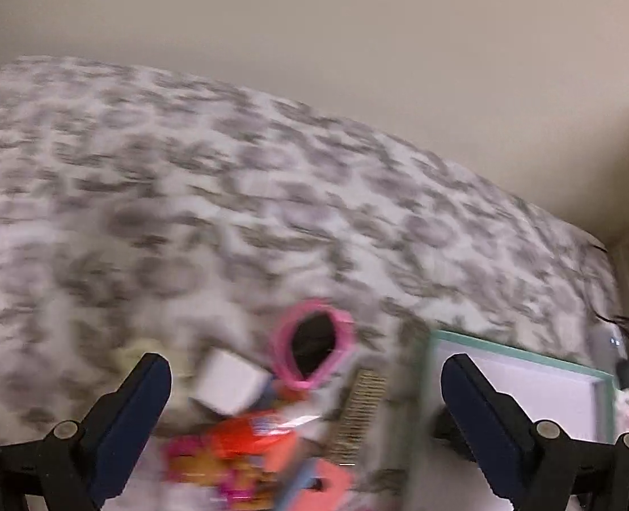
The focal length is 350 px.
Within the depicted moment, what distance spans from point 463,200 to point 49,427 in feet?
1.740

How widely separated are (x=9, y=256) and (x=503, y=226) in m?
0.606

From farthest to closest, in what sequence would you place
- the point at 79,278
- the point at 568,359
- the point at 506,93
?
the point at 506,93 → the point at 568,359 → the point at 79,278

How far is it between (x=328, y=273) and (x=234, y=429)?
0.568 ft

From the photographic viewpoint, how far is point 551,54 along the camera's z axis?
341 mm

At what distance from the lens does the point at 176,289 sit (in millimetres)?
289

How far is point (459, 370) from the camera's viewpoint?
3.99 inches

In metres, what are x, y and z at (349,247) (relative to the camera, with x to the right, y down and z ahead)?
(0.035, -0.008, 0.353)

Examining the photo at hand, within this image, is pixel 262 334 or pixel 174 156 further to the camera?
pixel 174 156

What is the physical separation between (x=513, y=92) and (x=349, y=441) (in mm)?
488

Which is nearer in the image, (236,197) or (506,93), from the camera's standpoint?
(236,197)

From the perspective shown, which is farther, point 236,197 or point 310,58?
point 310,58

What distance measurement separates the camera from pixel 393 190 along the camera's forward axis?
41.8cm

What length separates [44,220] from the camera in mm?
287

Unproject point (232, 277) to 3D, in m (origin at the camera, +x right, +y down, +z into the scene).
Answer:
(-0.074, 0.019, 0.308)

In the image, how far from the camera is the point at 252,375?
0.788ft

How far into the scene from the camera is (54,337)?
0.233 m

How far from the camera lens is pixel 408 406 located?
0.909 feet

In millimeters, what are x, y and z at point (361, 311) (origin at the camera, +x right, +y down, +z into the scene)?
(43, 52, 319)

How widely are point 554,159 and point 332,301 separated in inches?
17.88

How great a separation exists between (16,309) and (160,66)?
0.449m

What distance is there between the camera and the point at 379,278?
342mm

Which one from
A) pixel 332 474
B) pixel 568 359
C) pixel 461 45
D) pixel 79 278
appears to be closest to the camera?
pixel 332 474
